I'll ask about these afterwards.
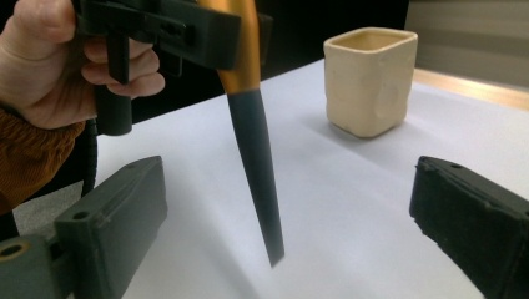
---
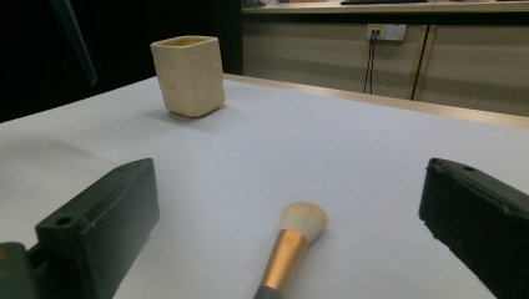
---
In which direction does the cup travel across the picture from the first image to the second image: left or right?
left

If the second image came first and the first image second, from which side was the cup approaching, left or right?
left

